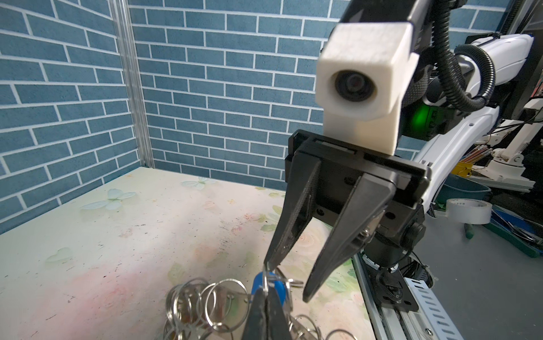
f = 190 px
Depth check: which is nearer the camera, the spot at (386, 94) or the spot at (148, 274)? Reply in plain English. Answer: Looking at the spot at (386, 94) and the spot at (148, 274), the camera sits closer to the spot at (386, 94).
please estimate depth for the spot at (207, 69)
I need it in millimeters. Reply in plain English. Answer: The spot at (207, 69) sits 595 millimeters from the camera.
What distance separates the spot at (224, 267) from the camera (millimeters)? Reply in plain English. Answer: From where the picture was taken, the spot at (224, 267) is about 364 millimeters away.
